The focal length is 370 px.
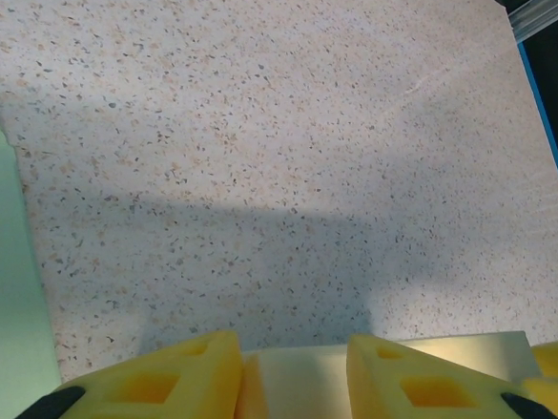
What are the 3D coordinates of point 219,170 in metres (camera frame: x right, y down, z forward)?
(-0.035, -0.023, 0.222)

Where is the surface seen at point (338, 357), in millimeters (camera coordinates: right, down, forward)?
(16, 39, 98)

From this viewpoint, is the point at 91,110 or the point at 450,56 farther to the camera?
the point at 450,56

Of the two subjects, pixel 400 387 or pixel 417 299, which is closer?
pixel 400 387

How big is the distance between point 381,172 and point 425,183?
0.059 m

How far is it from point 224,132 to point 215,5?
97 mm

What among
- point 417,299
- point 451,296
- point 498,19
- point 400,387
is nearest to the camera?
point 400,387

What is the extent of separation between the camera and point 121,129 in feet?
0.645

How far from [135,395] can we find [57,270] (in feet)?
0.382

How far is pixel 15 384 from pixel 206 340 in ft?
0.364

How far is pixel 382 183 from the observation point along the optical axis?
0.988 ft

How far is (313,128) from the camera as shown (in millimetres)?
275

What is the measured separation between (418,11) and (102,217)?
0.417 metres

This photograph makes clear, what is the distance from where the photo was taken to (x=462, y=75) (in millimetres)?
441

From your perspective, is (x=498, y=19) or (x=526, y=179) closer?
(x=526, y=179)

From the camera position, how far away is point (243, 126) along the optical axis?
9.48 inches

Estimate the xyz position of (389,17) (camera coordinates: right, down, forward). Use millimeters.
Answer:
(115, -199, 383)

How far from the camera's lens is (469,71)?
1.499 feet

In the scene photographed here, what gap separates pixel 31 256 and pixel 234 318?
0.099 m

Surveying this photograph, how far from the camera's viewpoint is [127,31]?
21.4 cm

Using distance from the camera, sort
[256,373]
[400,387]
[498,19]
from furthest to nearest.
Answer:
[498,19]
[256,373]
[400,387]

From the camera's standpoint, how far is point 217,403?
74mm

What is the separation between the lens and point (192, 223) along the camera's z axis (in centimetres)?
20.3
